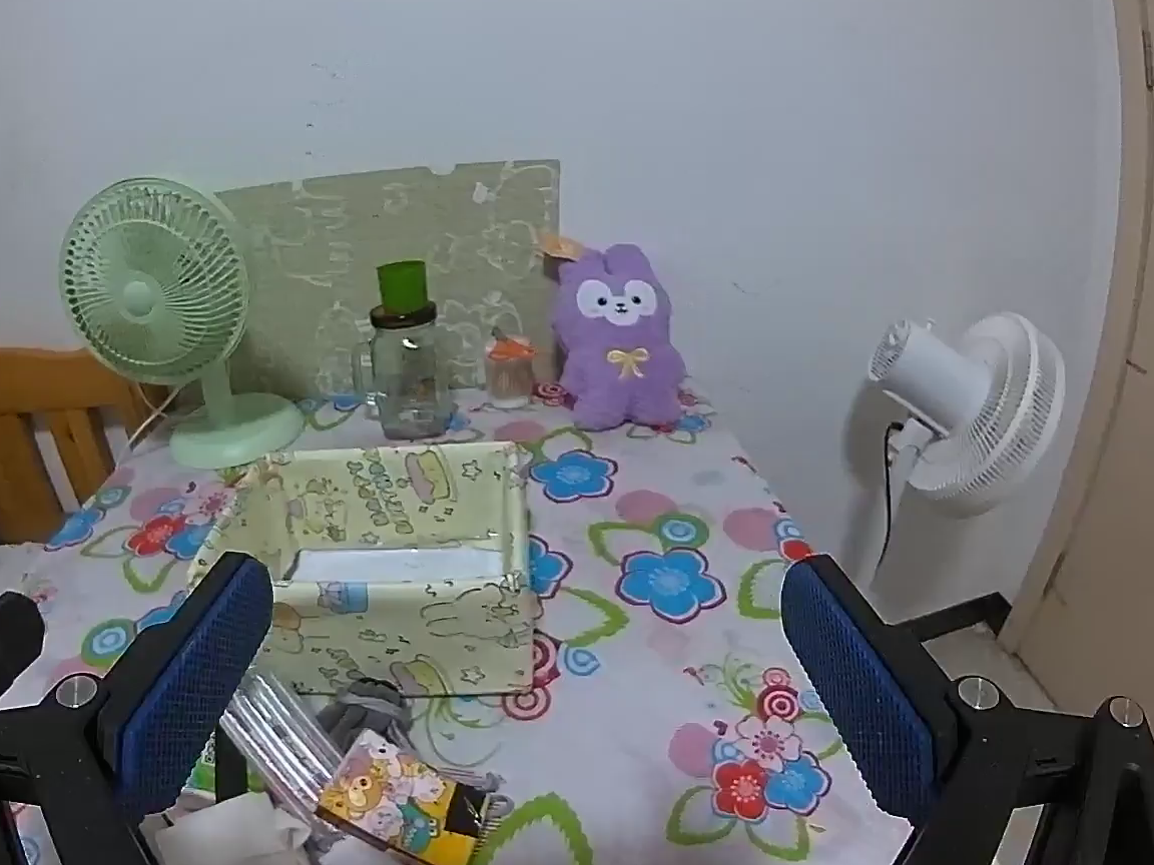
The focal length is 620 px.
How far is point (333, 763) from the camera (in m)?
0.257
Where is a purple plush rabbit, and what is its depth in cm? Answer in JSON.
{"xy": [610, 318], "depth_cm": 66.1}
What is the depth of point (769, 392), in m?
0.829
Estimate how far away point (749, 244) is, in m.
0.749
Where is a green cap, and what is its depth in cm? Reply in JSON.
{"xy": [405, 291], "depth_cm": 61.5}
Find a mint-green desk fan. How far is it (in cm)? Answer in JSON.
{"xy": [154, 282], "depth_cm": 49.1}
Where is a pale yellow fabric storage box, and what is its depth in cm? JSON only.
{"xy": [455, 626], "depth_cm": 30.8}
